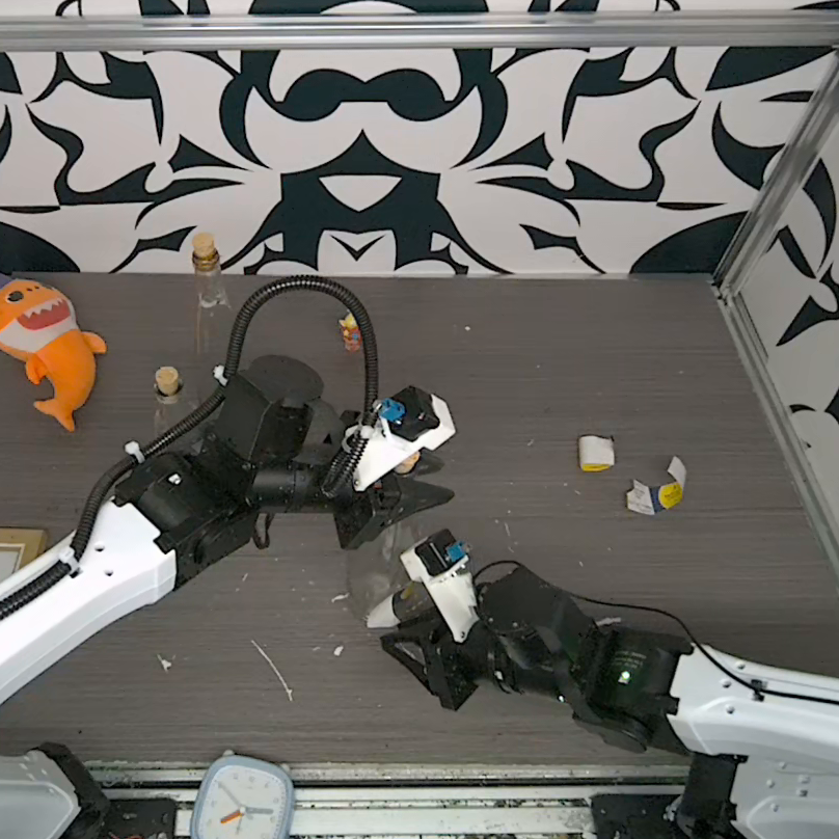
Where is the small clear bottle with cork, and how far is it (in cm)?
(168, 380), 76.5 cm
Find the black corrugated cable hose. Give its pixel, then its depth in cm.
(1, 605), 45.3 cm
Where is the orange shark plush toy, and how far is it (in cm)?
(54, 351), 106.1 cm
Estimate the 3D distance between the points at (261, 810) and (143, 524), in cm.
39.6
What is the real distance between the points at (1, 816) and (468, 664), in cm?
38.7
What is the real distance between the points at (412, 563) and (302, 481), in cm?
17.7
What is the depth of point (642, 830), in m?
0.756
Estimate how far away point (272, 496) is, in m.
0.598
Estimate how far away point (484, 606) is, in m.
0.631
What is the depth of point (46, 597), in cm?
47.2
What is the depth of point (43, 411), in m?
1.034
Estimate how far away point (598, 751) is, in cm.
81.0
